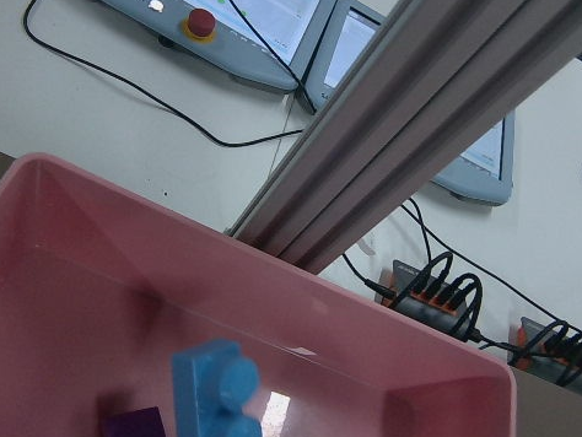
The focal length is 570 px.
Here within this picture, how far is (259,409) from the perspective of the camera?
0.396 m

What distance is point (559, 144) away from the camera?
871 mm

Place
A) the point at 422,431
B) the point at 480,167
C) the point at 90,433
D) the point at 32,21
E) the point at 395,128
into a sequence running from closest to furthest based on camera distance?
the point at 395,128 → the point at 90,433 → the point at 422,431 → the point at 32,21 → the point at 480,167

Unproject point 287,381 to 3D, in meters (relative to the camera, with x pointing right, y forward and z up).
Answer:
(-0.002, 0.412, -0.115)

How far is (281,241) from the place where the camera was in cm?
36.3

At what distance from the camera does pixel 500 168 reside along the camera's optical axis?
2.409 feet

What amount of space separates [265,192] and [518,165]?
1.879 ft

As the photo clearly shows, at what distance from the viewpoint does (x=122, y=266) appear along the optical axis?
1.248 ft

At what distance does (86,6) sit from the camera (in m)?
0.628

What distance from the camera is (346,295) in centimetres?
34.5

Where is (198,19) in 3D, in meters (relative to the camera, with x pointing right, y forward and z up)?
(-0.099, 0.613, 0.215)

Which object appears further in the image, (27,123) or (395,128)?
(27,123)

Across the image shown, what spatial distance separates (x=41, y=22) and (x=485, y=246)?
564 millimetres

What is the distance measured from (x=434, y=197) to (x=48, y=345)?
1.600ft

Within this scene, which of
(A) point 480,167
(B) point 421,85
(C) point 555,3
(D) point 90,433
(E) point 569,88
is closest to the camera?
(C) point 555,3

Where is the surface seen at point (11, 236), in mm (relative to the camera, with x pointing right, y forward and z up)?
(-159, 339, -10)

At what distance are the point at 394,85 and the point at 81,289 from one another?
0.254 meters

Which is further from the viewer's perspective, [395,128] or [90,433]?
[90,433]

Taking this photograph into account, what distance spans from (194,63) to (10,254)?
362mm

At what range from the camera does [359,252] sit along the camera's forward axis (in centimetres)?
62.6

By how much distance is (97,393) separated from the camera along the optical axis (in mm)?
362

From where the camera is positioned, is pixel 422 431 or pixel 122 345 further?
pixel 422 431

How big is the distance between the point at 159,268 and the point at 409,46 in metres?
0.222
